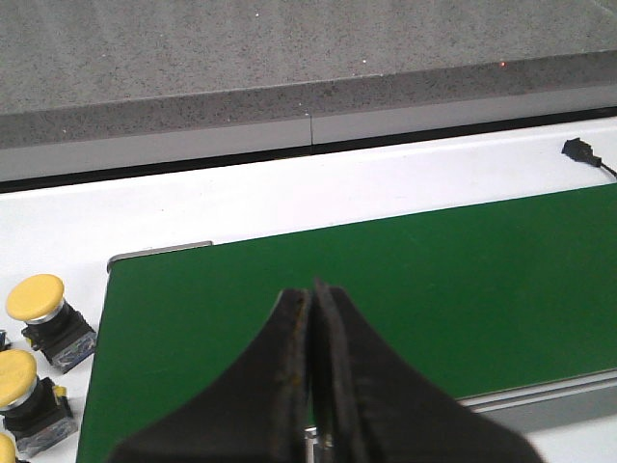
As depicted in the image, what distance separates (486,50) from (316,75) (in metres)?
0.191

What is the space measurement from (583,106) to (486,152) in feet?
0.489

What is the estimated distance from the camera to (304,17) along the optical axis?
0.608 meters

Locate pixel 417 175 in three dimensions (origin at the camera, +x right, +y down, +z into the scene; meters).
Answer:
(0.119, -0.038, 0.521)

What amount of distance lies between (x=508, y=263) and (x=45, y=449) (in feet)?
1.142

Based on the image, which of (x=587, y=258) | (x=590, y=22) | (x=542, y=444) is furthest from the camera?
(x=590, y=22)

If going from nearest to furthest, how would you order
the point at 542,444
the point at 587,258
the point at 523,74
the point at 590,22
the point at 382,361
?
the point at 382,361 → the point at 542,444 → the point at 587,258 → the point at 523,74 → the point at 590,22

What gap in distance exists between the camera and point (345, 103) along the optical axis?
0.515 meters

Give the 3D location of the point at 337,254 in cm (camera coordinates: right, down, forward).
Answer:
(2.1, 3.3, 35.6)

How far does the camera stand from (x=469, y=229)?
1.207 ft

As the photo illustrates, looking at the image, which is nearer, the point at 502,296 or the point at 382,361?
the point at 382,361

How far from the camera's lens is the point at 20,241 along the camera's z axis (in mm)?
476

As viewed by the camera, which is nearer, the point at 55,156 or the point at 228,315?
the point at 228,315

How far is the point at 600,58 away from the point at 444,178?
213mm

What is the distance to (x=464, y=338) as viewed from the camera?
0.988ft

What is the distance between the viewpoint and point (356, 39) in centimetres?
55.8

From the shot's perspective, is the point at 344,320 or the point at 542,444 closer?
the point at 344,320

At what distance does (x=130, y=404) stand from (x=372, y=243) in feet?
0.640

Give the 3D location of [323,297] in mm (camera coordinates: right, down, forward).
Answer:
(3, 20, 106)

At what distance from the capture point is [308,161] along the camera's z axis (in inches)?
21.65

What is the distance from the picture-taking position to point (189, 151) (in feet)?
1.776

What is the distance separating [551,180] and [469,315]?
263mm

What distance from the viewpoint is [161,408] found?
27.5 cm
